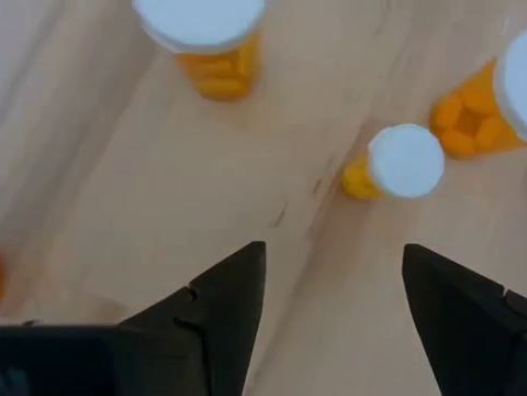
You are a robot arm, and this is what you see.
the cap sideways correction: Left: 2 inches.
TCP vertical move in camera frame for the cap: Up.
